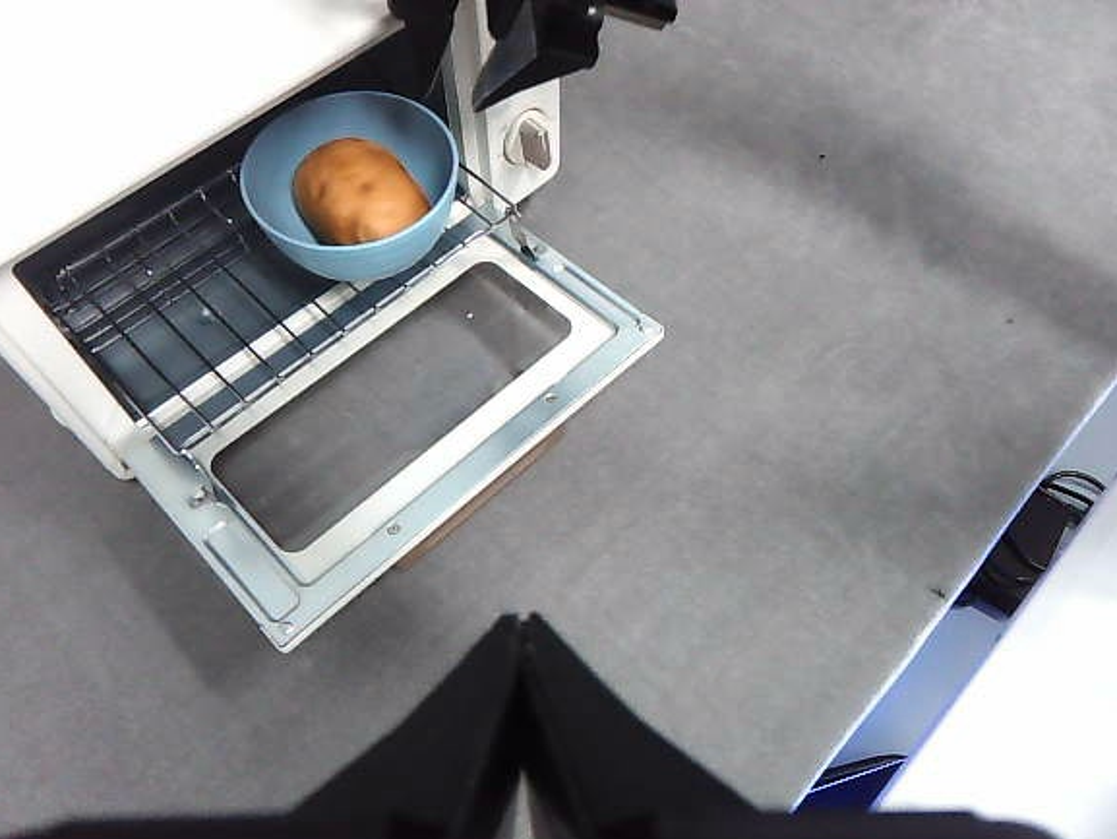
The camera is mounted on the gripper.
Prompt: Which would leave less of the scene visible when the robot holds it up to its camera, the potato or the blue bowl @ x=392, y=121?
Response: the blue bowl

Prompt: Does moving the potato to the image centre require decreasing its x-coordinate?
Response: no

Prompt: If an opening were sized for the potato but the blue bowl @ x=392, y=121 needed to pass through, would it be too narrow or too wide?
Response: too narrow

Prompt: Suppose a sheet of paper hides the photo's right half. Would most of the potato be hidden?
Response: no

